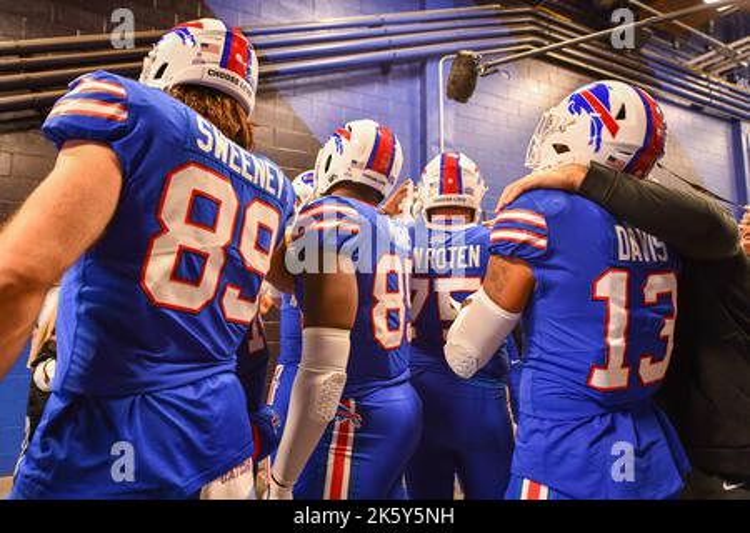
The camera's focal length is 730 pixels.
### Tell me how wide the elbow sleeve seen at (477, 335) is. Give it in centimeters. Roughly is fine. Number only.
13

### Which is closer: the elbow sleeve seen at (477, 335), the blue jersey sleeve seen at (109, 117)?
blue jersey sleeve

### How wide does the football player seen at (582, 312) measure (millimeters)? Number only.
528

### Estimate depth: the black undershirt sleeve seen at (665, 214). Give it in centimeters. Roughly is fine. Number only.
175

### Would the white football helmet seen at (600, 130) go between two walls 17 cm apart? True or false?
false

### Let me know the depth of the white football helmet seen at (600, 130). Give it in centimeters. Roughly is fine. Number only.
194

